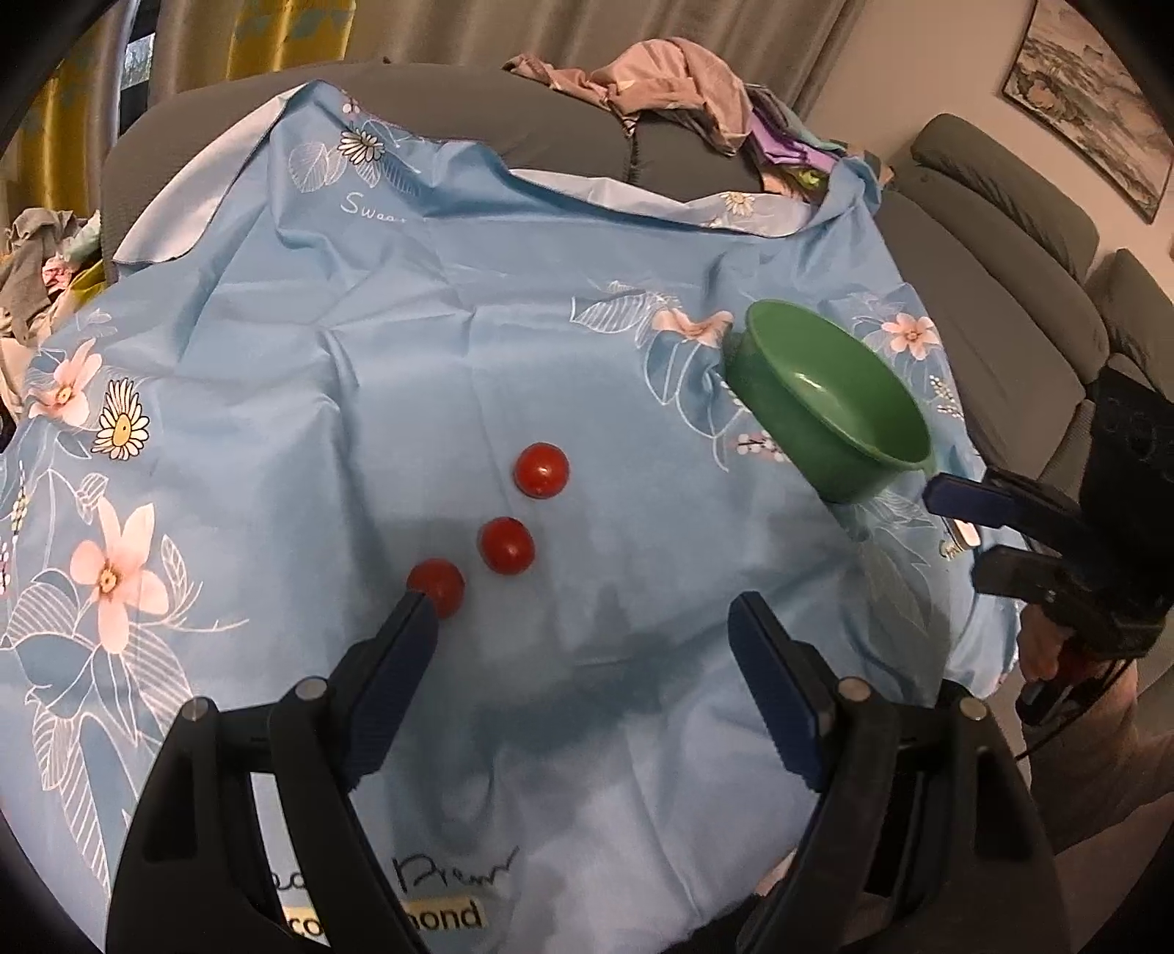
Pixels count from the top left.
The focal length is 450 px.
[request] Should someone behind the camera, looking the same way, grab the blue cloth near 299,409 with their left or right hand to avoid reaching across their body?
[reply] Left.
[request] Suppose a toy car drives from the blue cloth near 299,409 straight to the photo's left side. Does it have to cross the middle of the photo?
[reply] No.
